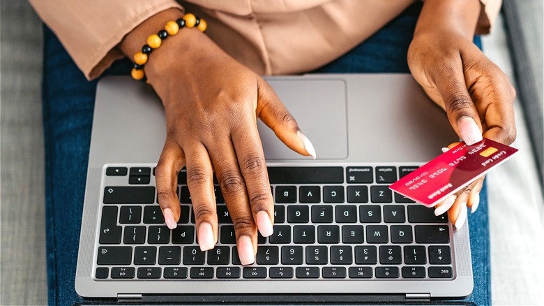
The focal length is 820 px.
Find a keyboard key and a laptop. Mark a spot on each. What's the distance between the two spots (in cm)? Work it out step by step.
Keyboard key: at (305, 175), depth: about 64.1 cm
Laptop: at (307, 197), depth: about 63.3 cm
Gap in the image plane: about 1.7 cm
Depth gap = 64.1 - 63.3 = 0.8 cm
Straight-line distance = sqrt(gap in the image plane^2 + depth gap^2) = sqrt(1.7^2 + 0.8^2) = 1.9 cm
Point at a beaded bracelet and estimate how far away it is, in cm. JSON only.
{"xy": [161, 37], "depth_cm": 66.1}
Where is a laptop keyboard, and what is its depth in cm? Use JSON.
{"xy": [298, 241], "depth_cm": 61.9}
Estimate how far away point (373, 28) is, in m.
0.72
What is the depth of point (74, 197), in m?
0.68
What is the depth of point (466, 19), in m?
0.68
